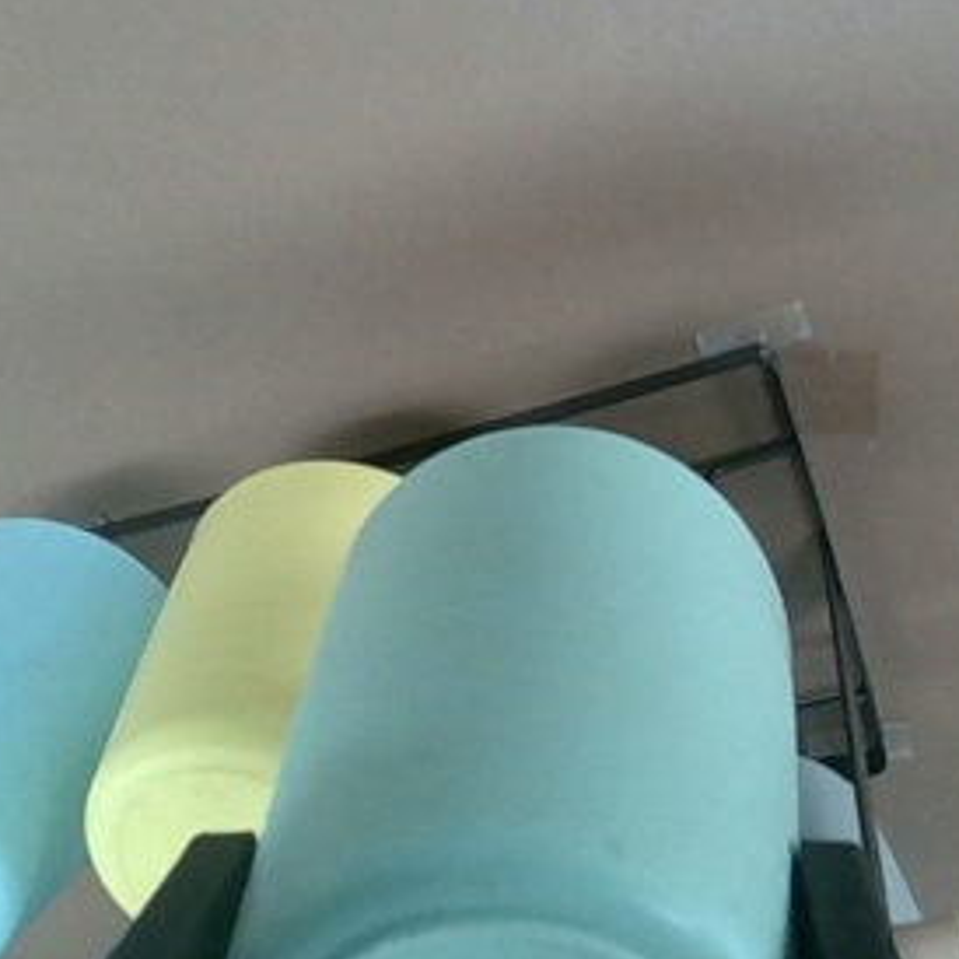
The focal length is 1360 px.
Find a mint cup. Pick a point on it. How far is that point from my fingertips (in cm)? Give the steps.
Where the fingertips would meet: pixel (535, 904), depth ~ 16.4 cm
Mint cup: pixel (519, 834), depth ~ 12.4 cm
Forward = object depth - fingertip depth = 12.4 - 16.4 = -4.0 cm
Right of the fingertips ~ 0.1 cm
Down from the fingertips ~ -2.1 cm
Distance = sqrt(forward**2 + right**2 + down**2) = sqrt((-4.0)**2 + 0.1**2 + (-2.1)**2) = 4.5 cm
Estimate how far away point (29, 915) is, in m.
0.249
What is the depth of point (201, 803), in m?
0.231
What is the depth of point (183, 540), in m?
0.394
